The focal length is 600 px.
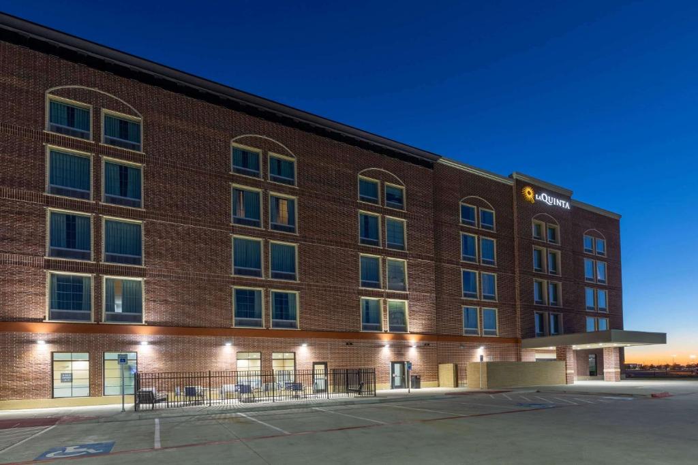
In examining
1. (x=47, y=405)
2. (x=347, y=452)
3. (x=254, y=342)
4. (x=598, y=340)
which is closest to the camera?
(x=347, y=452)

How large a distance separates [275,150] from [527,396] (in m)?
22.0

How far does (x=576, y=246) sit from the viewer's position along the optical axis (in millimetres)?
61250

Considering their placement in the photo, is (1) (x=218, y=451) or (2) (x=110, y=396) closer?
(1) (x=218, y=451)

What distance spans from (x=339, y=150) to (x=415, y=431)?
2708 centimetres

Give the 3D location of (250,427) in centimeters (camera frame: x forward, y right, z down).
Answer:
(2064, -341, 676)

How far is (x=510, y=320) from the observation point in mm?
52906

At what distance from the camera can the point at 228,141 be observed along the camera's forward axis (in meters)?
37.2

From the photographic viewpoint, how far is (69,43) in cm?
3134

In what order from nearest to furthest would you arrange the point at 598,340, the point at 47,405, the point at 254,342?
the point at 47,405, the point at 254,342, the point at 598,340

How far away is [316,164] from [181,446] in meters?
27.1

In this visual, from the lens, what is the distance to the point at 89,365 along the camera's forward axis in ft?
99.3

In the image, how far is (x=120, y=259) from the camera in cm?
3222

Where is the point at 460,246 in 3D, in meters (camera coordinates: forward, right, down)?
(49.88, 9.33, 1.20)

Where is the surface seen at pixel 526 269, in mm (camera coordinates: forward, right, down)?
(54688, 16304, 3380)

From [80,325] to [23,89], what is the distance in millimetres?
12258

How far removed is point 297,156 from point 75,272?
1609cm

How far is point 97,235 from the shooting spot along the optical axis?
31.6 meters

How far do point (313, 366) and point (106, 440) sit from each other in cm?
2140

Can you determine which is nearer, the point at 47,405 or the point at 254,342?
the point at 47,405

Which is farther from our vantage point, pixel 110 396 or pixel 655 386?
pixel 655 386

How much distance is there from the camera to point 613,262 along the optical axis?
65.2 m

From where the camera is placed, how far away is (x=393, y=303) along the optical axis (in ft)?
145
